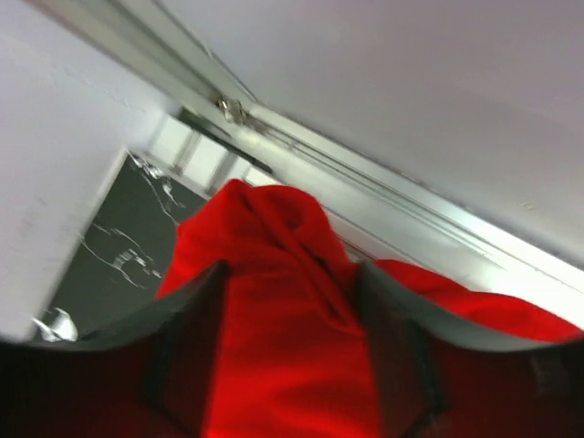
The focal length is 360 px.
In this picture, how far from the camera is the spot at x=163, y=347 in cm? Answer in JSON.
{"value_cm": 8.1}

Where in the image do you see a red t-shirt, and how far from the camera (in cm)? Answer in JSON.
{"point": [274, 309], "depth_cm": 14.6}

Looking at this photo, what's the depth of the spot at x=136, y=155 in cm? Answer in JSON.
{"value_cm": 21.7}

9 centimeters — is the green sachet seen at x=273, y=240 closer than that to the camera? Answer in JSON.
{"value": null}

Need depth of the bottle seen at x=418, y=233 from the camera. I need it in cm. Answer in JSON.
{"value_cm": null}

